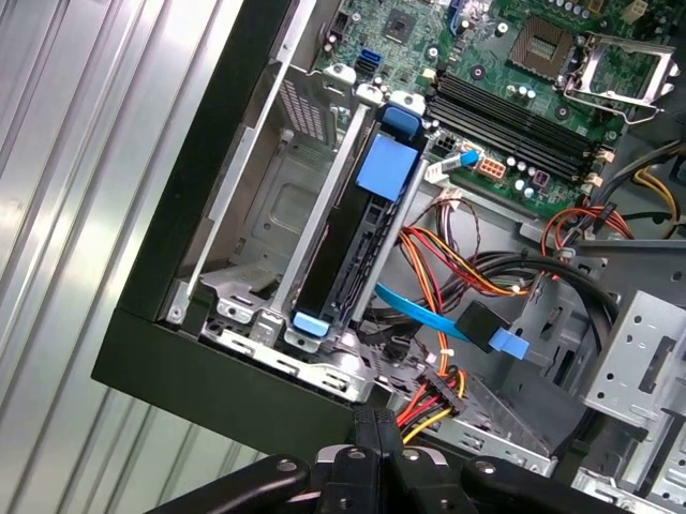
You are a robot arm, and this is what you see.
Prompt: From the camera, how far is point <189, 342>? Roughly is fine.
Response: About 19 centimeters from the camera.

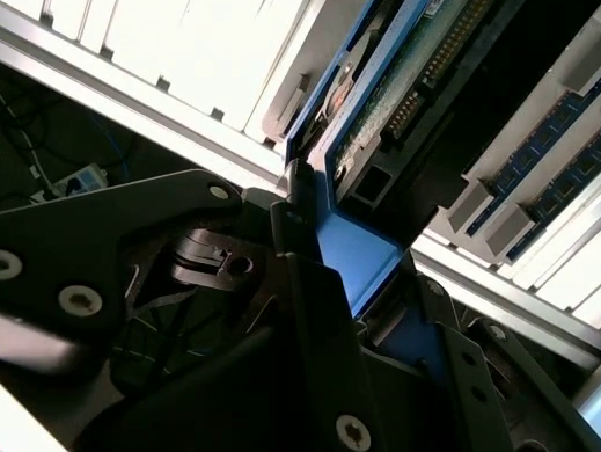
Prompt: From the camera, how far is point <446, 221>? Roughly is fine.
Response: About 33 centimeters from the camera.

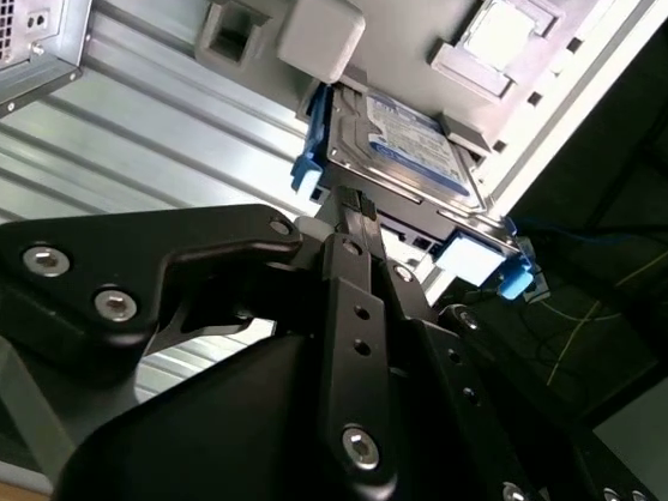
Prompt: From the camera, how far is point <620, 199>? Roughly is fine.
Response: About 126 centimeters from the camera.

